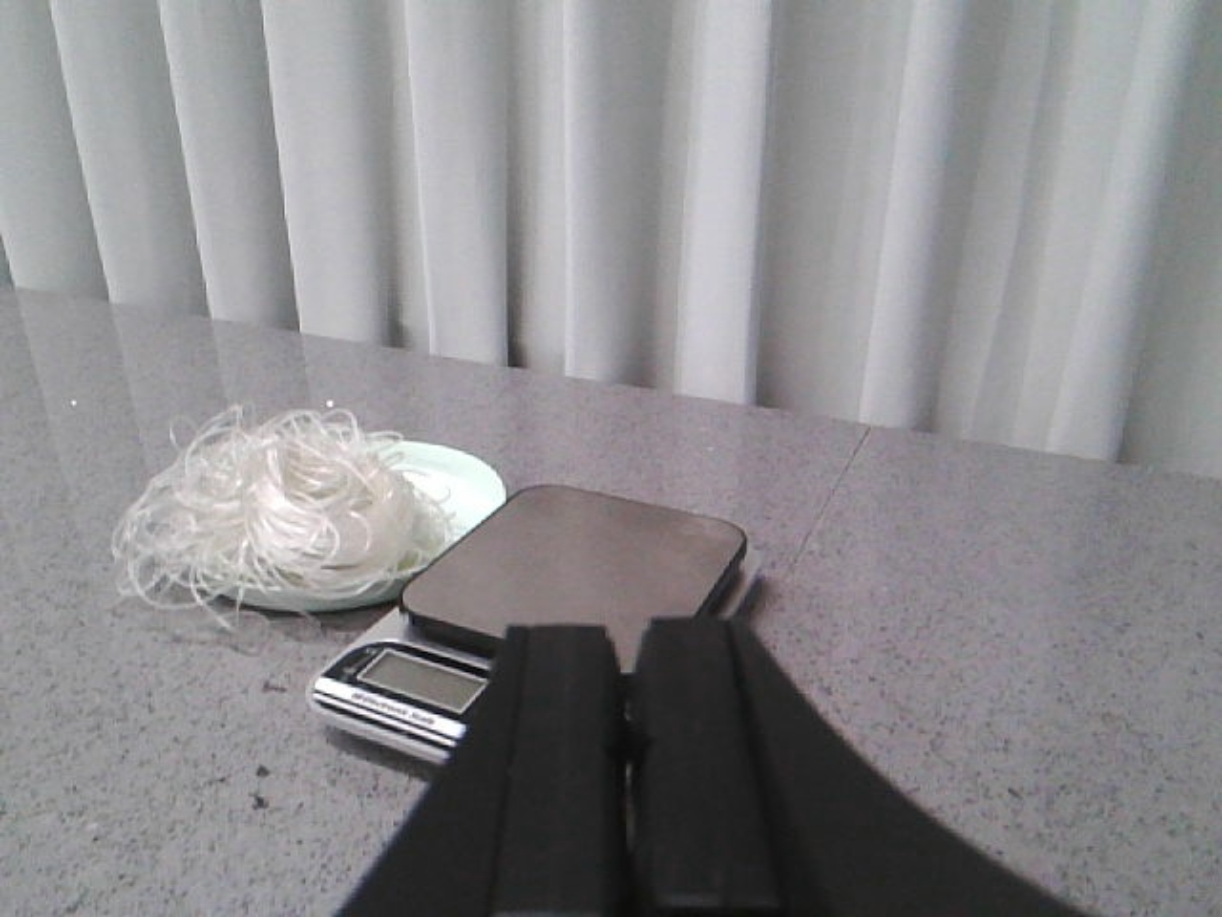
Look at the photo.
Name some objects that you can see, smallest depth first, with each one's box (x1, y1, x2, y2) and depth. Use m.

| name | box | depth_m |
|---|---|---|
| black digital scale | [309, 485, 760, 762] | 0.411 |
| white noodle bundle | [113, 407, 449, 608] | 0.481 |
| light green plate | [242, 441, 506, 613] | 0.604 |
| white curtain | [0, 0, 1222, 476] | 0.681 |

